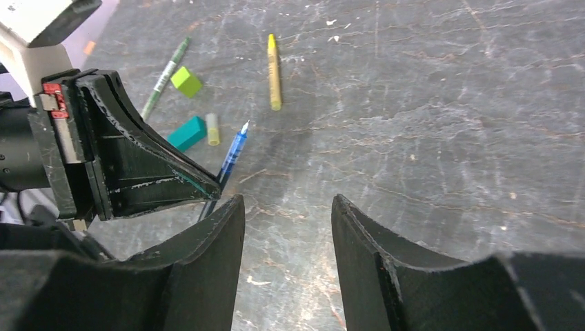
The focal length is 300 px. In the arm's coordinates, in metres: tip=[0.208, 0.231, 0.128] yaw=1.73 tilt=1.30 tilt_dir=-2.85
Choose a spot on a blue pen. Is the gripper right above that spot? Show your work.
Blue pen: pixel (238, 143)
Where the gripper would land: (350, 233)
Error right in the image ~ -0.065 m
Error up in the image ~ 0.065 m
Image right, in the arm's axes = (cos(yaw), sin(yaw)) = (cos(1.73), sin(1.73)) = (-0.159, 0.987)
Image up, in the arm's axes = (-sin(yaw), cos(yaw)) = (-0.987, -0.159)
Move = error right * image right + error up * image up = -0.065 * (-0.159, 0.987) + 0.065 * (-0.987, -0.159) = (-0.054, -0.074) m
Goal = tip + move = (0.208, 0.231) + (-0.054, -0.074) = (0.154, 0.157) m
Length of the move = sqrt((-0.054)**2 + (-0.074)**2) = 0.092 m
Lined up (within 0.02 m)? 0.092 >= 0.02, so no
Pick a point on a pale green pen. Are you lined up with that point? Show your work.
Pale green pen: pixel (163, 79)
Where the gripper would land: (350, 233)
Error right in the image ~ -0.250 m
Error up in the image ~ 0.234 m
Image right, in the arm's axes = (cos(yaw), sin(yaw)) = (cos(1.73), sin(1.73)) = (-0.159, 0.987)
Image up, in the arm's axes = (-sin(yaw), cos(yaw)) = (-0.987, -0.159)
Move = error right * image right + error up * image up = -0.250 * (-0.159, 0.987) + 0.234 * (-0.987, -0.159) = (-0.191, -0.284) m
Goal = tip + move = (0.208, 0.231) + (-0.191, -0.284) = (0.017, -0.053) m
Length of the move = sqrt((-0.191)**2 + (-0.284)**2) = 0.342 m
Lined up (within 0.02 m)? 0.342 >= 0.02, so no
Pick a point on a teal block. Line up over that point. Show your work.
Teal block: pixel (190, 134)
Where the gripper would land: (350, 233)
Error right in the image ~ -0.180 m
Error up in the image ~ 0.128 m
Image right, in the arm's axes = (cos(yaw), sin(yaw)) = (cos(1.73), sin(1.73)) = (-0.159, 0.987)
Image up, in the arm's axes = (-sin(yaw), cos(yaw)) = (-0.987, -0.159)
Move = error right * image right + error up * image up = -0.180 * (-0.159, 0.987) + 0.128 * (-0.987, -0.159) = (-0.098, -0.198) m
Goal = tip + move = (0.208, 0.231) + (-0.098, -0.198) = (0.110, 0.033) m
Length of the move = sqrt((-0.098)**2 + (-0.198)**2) = 0.221 m
Already lined up (within 0.02 m)? 0.221 >= 0.02, so no
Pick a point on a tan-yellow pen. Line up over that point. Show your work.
Tan-yellow pen: pixel (273, 52)
Where the gripper would land: (350, 233)
Error right in the image ~ -0.070 m
Error up in the image ~ 0.210 m
Image right, in the arm's axes = (cos(yaw), sin(yaw)) = (cos(1.73), sin(1.73)) = (-0.159, 0.987)
Image up, in the arm's axes = (-sin(yaw), cos(yaw)) = (-0.987, -0.159)
Move = error right * image right + error up * image up = -0.070 * (-0.159, 0.987) + 0.210 * (-0.987, -0.159) = (-0.196, -0.102) m
Goal = tip + move = (0.208, 0.231) + (-0.196, -0.102) = (0.012, 0.129) m
Length of the move = sqrt((-0.196)**2 + (-0.102)**2) = 0.221 m
Already lined up (within 0.02 m)? 0.221 >= 0.02, so no
